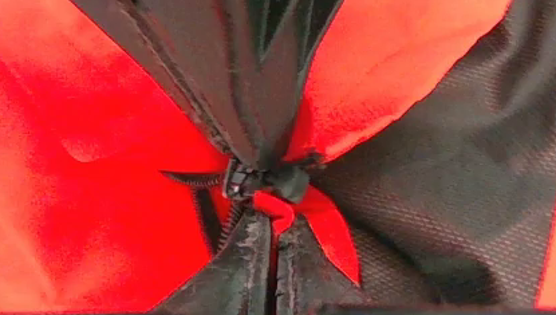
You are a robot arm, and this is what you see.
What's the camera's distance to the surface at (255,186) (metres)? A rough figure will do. 0.13 m
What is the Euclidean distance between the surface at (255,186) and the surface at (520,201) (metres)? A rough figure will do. 0.15 m
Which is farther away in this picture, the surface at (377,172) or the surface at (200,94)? The surface at (377,172)
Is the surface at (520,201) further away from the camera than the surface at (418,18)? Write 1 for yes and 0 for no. 1
